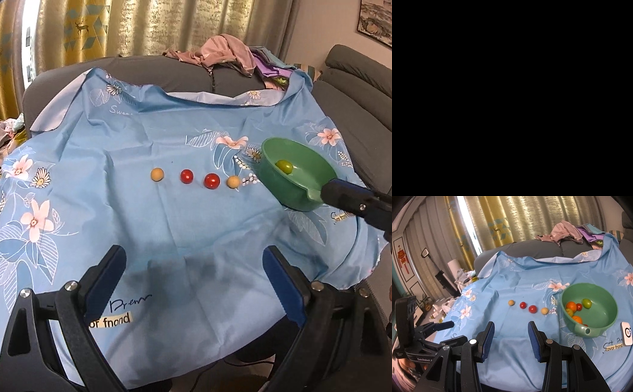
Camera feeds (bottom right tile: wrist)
distance camera the surface at column 585, row 297 It's about 0.288 meters away.
What's the as-the-crow-flies distance from the surface at column 517, row 345 to the surface at column 468, row 253? Approximately 1.304 meters.
Guess how far the green fruit at pixel column 586, row 303 is from the lens. It's about 0.263 meters away.
How much distance separates the camera from the surface at column 541, row 275? 0.554 meters.
Which lies at a shorter distance from the camera: the surface at column 489, row 293 or the surface at column 468, row 253? Closer: the surface at column 489, row 293
